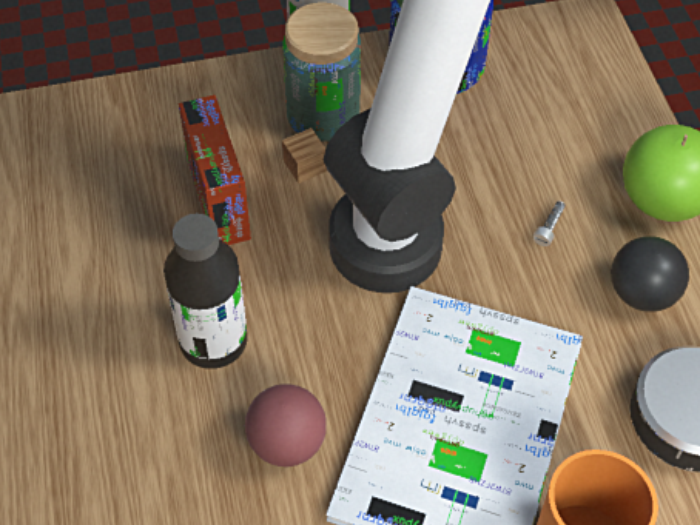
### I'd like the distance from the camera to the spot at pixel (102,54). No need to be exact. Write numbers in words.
Two thousand one hundred thirty-seven millimetres

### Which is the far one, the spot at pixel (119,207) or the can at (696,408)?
The spot at pixel (119,207)

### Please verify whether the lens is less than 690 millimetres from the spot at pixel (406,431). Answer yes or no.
No

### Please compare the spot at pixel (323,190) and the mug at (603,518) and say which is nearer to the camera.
The mug at (603,518)

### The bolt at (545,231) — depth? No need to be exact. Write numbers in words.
Nine hundred sixty-three millimetres

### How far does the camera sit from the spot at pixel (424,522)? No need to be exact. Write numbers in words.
Eight hundred thirty-six millimetres

